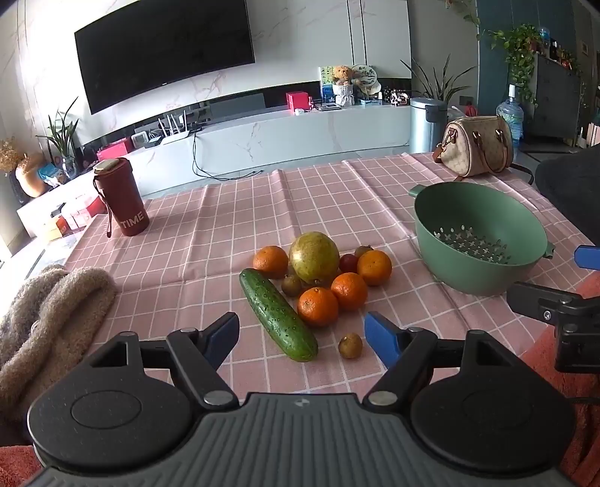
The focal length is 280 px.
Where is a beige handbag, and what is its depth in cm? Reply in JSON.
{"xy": [476, 144], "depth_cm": 50.5}
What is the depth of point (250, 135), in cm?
161.9
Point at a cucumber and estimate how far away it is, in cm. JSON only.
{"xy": [278, 315], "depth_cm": 28.0}
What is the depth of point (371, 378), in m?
0.25
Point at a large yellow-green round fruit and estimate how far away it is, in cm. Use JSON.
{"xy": [314, 257], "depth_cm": 32.1}
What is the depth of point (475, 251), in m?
0.36
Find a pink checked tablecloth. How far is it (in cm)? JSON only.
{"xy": [225, 232], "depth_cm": 47.3}
